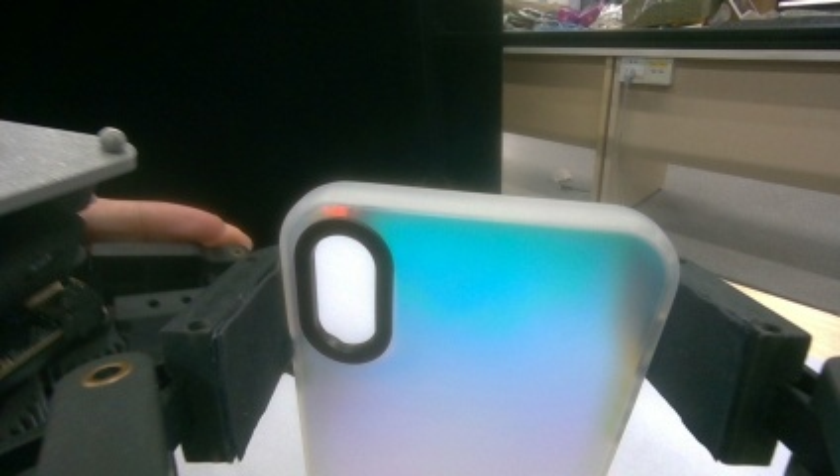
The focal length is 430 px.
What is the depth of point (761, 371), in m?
0.07
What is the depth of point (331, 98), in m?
1.29
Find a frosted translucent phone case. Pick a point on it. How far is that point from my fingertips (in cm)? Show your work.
Where the fingertips would meet: at (453, 263), depth ≈ 11.2 cm
Frosted translucent phone case: at (474, 348), depth ≈ 8.1 cm
Ahead = object depth - fingertip depth = 8.1 - 11.2 = -3.1 cm
Right of the fingertips ≈ 0.1 cm
Down from the fingertips ≈ 1.4 cm
Total distance = sqrt(ahead^2 + right^2 + down^2) = sqrt((-3.1)^2 + 0.1^2 + 1.4^2) = 3.4 cm
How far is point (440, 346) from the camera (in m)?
0.08
